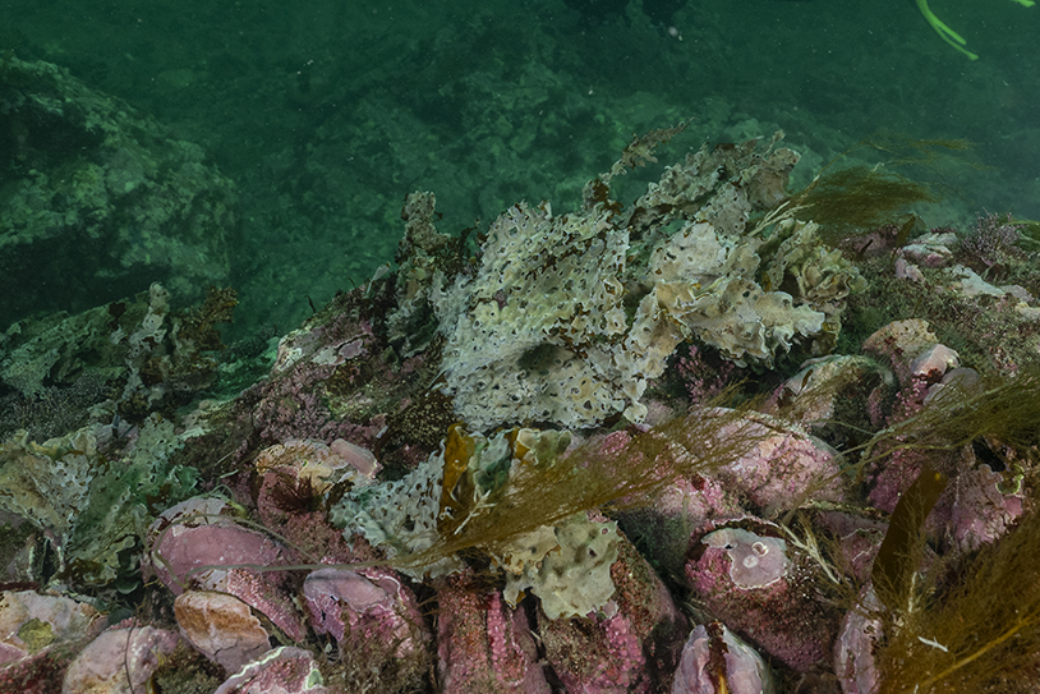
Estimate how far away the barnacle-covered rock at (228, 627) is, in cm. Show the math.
Edge pixels: (185, 591), (256, 659)
Physical span ≈ 7.3 cm
Span in the image = √((256 − 185)² + (659 − 591)²) = 98 px
Focal length ≈ 940 px
Depth = focal length × physical span / span in the image = 940 × 7.3 / 98 = 70.0 cm
